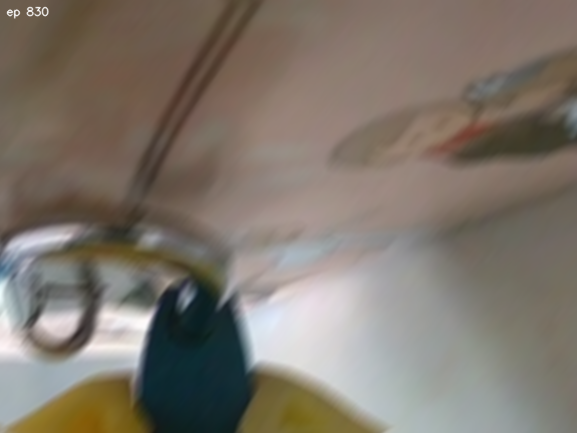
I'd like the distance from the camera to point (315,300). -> 14.7 cm
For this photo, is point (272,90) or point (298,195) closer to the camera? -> point (272,90)
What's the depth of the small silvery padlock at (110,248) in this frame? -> 8.2 cm
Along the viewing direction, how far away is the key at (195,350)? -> 9.0 cm
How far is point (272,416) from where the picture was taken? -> 8.6 cm
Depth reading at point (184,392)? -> 8.9 cm
